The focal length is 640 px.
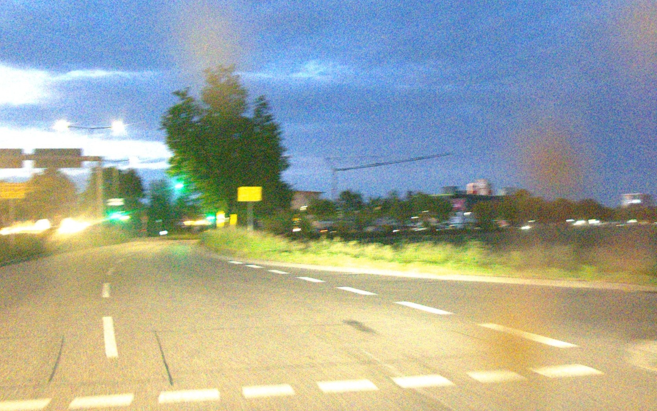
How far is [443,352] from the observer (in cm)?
697

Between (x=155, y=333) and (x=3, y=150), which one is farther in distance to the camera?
(x=3, y=150)

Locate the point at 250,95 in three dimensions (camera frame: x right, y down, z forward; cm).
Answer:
(-515, -694, 4212)

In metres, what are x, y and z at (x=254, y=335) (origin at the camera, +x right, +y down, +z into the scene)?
(-0.96, 1.63, 8.34)

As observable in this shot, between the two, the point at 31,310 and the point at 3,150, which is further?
the point at 3,150

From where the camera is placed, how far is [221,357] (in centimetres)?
713

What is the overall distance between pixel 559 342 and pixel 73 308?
27.0ft

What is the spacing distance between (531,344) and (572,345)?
0.46m

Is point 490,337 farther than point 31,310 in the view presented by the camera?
No

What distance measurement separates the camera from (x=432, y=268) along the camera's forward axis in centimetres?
1650

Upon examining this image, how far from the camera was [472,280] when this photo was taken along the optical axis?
1515 cm

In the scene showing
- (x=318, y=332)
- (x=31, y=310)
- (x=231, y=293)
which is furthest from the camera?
(x=231, y=293)

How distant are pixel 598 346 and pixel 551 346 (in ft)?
1.62

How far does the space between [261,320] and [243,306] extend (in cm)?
156

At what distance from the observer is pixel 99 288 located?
48.6ft

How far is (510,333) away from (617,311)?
2.72 m

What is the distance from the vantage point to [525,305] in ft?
35.2

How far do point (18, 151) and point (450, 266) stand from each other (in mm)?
49577

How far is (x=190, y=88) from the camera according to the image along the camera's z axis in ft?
142

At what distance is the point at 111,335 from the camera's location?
8.69 metres

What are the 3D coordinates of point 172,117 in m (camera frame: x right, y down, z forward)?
(-9.80, -5.27, 40.35)

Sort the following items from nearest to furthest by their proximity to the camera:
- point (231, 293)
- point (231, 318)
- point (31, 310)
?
point (231, 318) < point (31, 310) < point (231, 293)

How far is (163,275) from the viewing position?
18.5 metres
